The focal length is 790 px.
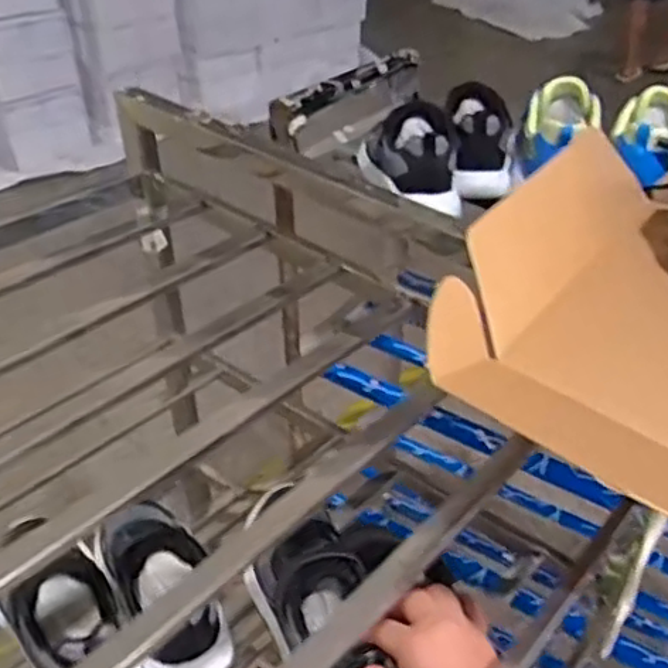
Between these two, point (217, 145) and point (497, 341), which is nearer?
point (497, 341)

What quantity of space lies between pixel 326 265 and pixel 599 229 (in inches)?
10.74

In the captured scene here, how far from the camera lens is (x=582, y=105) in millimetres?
808

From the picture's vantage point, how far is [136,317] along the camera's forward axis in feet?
3.289

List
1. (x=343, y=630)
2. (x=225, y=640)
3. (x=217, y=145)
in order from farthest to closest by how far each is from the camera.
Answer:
(x=217, y=145)
(x=225, y=640)
(x=343, y=630)

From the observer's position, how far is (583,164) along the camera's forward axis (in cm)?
59.7

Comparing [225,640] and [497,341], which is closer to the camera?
[497,341]

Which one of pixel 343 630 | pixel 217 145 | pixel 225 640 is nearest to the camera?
pixel 343 630

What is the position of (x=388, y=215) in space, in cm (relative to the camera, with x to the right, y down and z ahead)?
(4.9, -9.9, 68.8)

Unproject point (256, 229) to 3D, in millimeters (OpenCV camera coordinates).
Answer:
(-72, -101, 822)

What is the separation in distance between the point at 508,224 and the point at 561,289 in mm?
61

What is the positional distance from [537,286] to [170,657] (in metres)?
0.406

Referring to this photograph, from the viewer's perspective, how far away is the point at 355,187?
701 mm

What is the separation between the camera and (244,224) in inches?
32.64

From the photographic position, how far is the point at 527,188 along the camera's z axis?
545mm

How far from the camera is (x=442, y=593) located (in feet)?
1.818

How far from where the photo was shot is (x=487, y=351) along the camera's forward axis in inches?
20.49

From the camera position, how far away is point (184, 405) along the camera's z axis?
1131 millimetres

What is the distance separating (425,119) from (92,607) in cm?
52.4

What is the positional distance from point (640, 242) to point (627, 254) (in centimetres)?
2.6

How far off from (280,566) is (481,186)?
0.428 metres

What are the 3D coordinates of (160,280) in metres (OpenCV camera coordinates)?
(-0.178, -0.053, 0.888)
